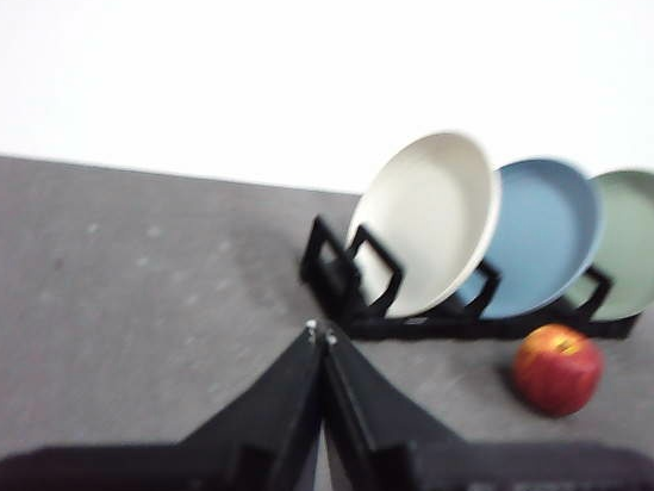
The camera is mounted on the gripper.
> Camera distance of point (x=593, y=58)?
91.5 centimetres
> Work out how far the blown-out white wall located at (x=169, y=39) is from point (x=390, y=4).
31.3 centimetres
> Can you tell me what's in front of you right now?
I see a cream, a blue and a green plate standing in a black rack on a grey surface, with a red and yellow apple in front of it and my dark gripper at the bottom of the view.
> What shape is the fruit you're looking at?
Roughly round
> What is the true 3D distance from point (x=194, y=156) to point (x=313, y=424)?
71.8 centimetres
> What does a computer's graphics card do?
It produces the images that a computer shows on its screen.
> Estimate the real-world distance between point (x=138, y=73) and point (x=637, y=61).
82.8 centimetres
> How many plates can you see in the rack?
I can see three plates in the rack.
